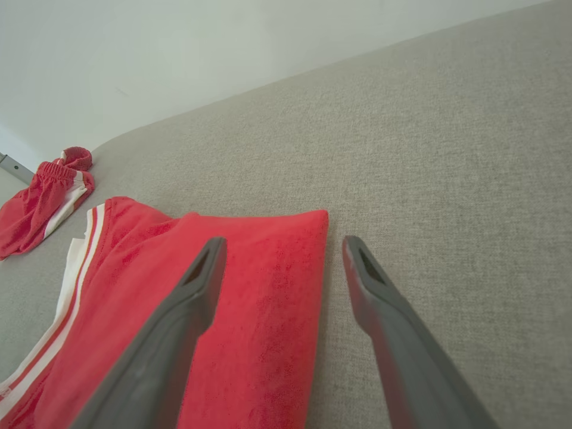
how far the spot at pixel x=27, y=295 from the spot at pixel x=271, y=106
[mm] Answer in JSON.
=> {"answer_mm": 323}
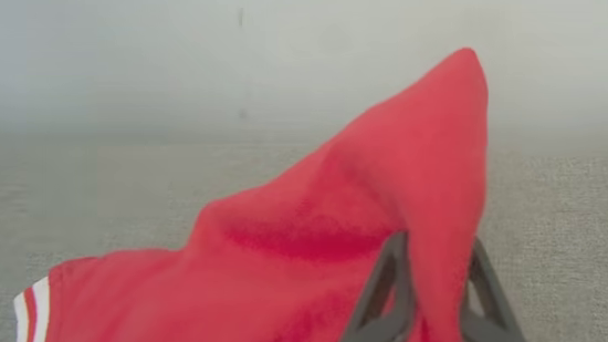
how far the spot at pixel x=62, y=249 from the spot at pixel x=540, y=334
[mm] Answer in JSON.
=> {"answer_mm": 180}
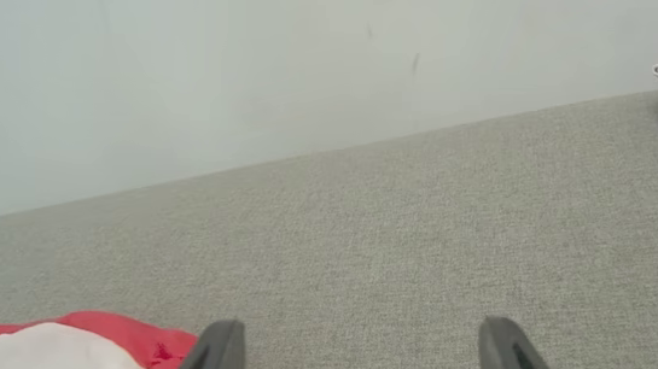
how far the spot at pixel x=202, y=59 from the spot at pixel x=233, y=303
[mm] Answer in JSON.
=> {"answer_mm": 346}
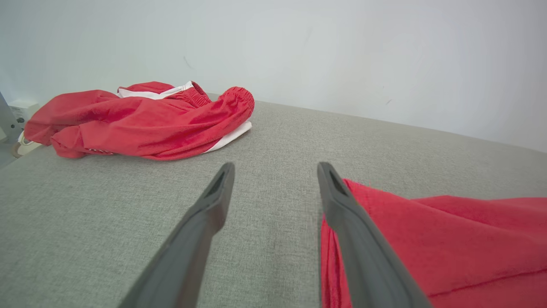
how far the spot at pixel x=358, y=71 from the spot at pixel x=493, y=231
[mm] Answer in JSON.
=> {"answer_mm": 440}
